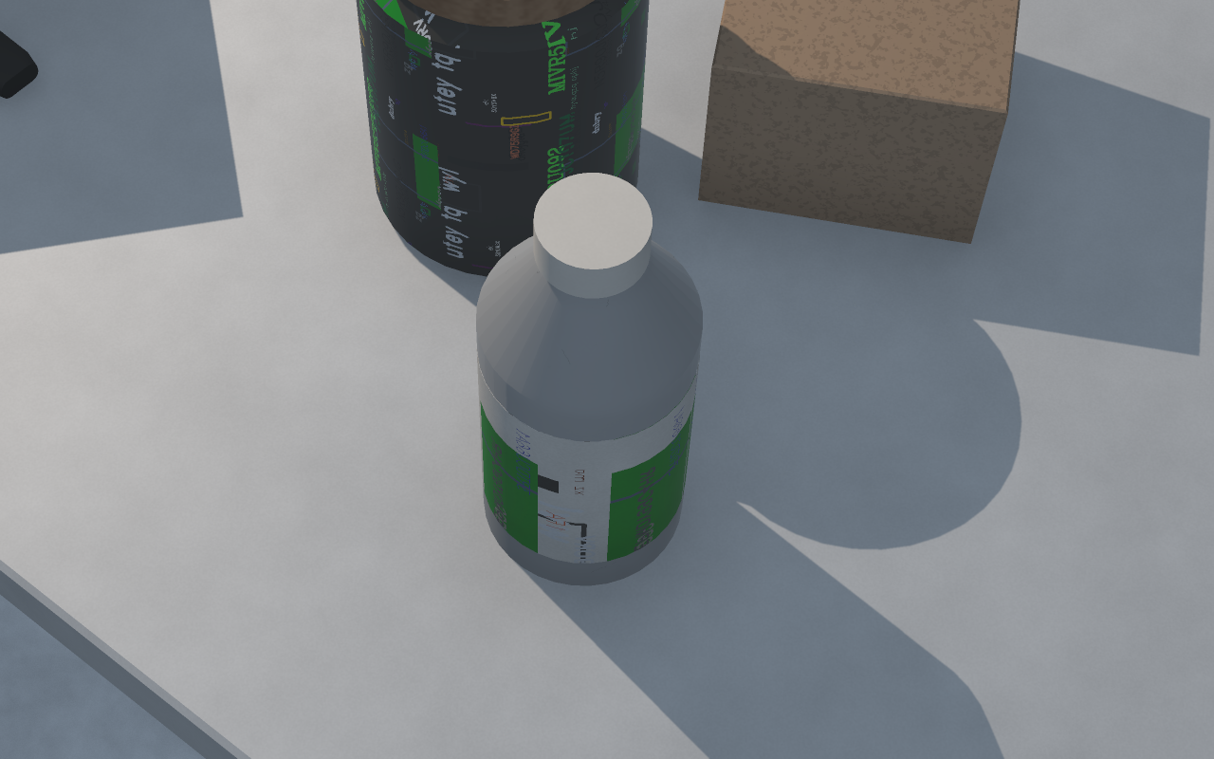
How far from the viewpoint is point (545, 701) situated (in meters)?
0.651

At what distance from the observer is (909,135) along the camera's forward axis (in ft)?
2.291

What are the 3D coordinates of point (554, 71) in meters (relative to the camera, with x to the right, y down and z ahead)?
(-0.015, -0.088, 0.638)

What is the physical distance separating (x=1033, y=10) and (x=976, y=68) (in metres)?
0.117

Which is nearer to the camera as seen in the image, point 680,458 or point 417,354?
point 680,458

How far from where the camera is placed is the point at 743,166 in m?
0.727

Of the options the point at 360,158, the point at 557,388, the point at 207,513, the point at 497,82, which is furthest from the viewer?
the point at 360,158

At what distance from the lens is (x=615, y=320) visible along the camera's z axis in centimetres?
57.4

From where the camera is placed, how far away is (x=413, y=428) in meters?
0.698

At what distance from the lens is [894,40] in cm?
69.4

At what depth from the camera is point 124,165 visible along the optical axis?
0.749 metres

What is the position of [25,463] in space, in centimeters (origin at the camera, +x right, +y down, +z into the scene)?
(-17.9, 2.6, 68.8)

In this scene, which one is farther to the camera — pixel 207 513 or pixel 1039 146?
pixel 1039 146

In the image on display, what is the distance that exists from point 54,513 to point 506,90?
0.190 metres

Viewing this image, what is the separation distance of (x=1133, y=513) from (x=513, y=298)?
222 mm

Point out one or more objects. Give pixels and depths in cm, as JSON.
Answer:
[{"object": "box", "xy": [860, 110], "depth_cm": 69.2}]

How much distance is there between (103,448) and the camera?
0.691 meters

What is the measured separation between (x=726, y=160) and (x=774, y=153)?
0.017 metres
